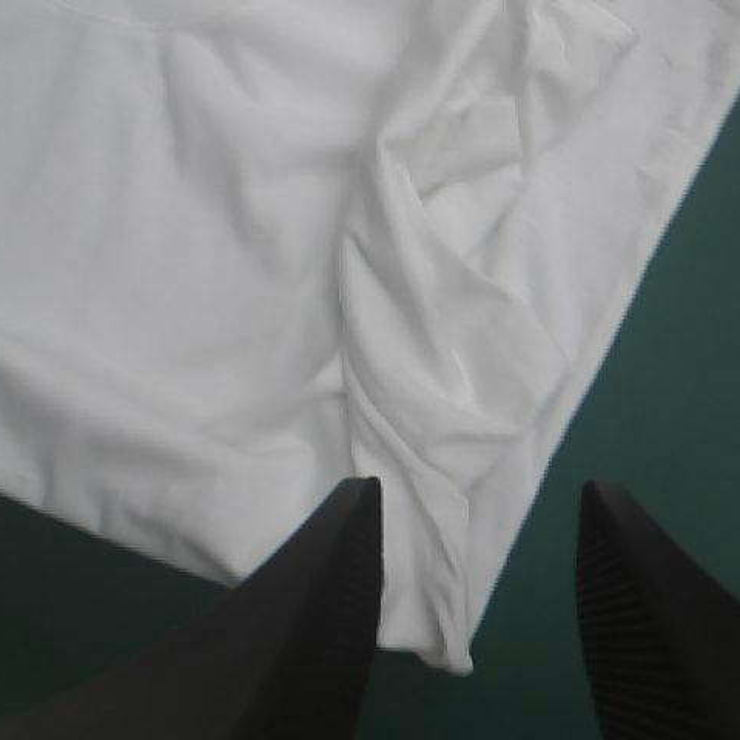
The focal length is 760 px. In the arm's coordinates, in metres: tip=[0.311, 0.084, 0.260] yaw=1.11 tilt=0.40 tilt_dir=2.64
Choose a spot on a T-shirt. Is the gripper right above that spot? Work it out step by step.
T-shirt: pixel (213, 232)
Going straight down, the gripper lands at: (464, 435)
Gap right in the picture ≈ -0.098 m
Gap up in the picture ≈ 0.076 m
Picture right, in the arm's axes = (cos(yaw), sin(yaw)) = (cos(1.11), sin(1.11)) = (0.445, 0.896)
Picture up, in the arm's axes = (-sin(yaw), cos(yaw)) = (-0.896, 0.445)
Move = gap right × picture right + gap up × picture up = -0.098 × (0.445, 0.896) + 0.076 × (-0.896, 0.445) = (-0.112, -0.054) m
Goal = tip + move = (0.311, 0.084) + (-0.112, -0.054) = (0.199, 0.030) m
Length of the move = √((-0.112)² + (-0.054)²) = 0.124 m
Lined up (within 0.02 m)? 0.124 ≥ 0.02, so no
